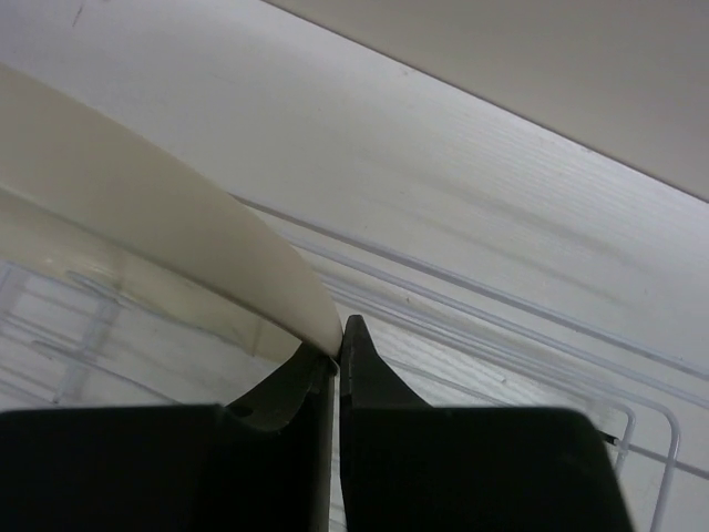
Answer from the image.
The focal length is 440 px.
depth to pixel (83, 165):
84 millimeters.
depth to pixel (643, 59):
215 millimeters.
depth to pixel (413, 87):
295 millimeters.
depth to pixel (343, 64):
297 millimeters.
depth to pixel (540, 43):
235 millimeters.
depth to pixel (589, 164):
288 millimeters.
